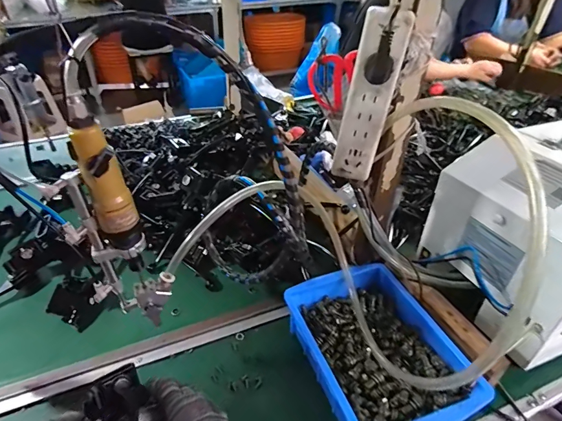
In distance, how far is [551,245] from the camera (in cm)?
47.1

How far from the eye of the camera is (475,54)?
1.663 m

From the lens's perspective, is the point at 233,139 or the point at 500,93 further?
the point at 500,93

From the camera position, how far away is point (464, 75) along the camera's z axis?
4.650 feet

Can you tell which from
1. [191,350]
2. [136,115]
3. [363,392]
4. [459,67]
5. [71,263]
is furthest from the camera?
[136,115]

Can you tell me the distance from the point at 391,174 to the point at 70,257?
60.8 cm

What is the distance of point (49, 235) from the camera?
2.243 ft

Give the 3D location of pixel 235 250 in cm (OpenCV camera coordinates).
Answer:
(-8.5, 7.5, 67.3)

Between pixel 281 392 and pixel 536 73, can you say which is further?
pixel 536 73

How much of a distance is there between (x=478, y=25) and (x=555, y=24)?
1.313 ft

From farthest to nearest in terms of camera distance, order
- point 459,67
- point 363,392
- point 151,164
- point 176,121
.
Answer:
point 459,67, point 176,121, point 151,164, point 363,392

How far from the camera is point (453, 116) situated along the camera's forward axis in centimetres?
129.0

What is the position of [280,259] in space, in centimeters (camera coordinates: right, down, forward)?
(-0.2, 7.3, 54.7)

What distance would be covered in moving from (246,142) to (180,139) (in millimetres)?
174

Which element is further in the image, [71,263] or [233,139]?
[233,139]

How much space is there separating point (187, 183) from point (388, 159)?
0.396 m

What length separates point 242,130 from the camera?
94.0 centimetres

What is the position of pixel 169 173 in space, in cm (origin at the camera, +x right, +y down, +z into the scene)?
(-27.6, -9.1, 88.6)

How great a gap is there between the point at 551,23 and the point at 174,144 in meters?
1.969

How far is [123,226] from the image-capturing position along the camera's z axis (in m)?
0.385

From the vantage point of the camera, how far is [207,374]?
1.734ft

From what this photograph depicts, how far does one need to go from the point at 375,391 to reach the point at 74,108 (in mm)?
478

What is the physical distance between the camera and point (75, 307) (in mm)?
589
